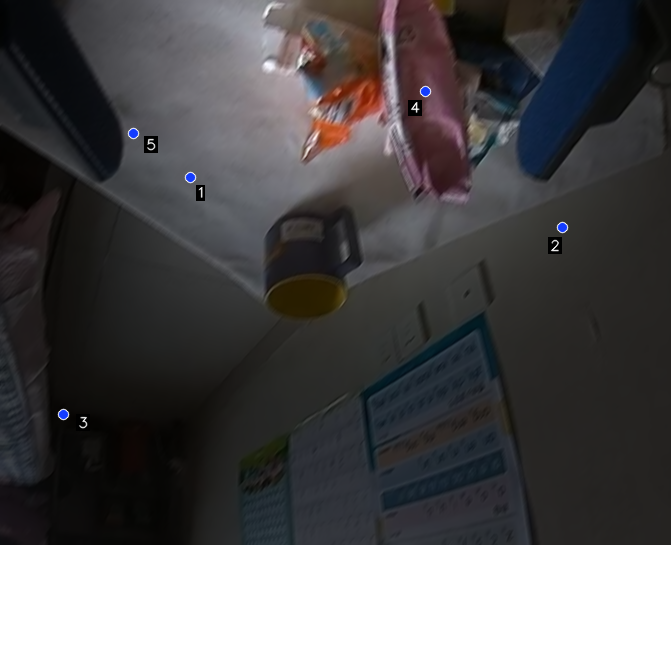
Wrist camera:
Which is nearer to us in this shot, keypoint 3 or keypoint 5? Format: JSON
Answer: {"answer": "keypoint 5"}
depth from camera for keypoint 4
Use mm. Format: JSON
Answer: {"answer_mm": 270}
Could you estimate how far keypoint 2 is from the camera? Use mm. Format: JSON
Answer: {"answer_mm": 722}
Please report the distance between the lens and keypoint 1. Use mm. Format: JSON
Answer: {"answer_mm": 448}
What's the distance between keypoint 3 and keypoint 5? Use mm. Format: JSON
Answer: {"answer_mm": 2204}
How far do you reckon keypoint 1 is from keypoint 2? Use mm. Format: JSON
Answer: {"answer_mm": 577}
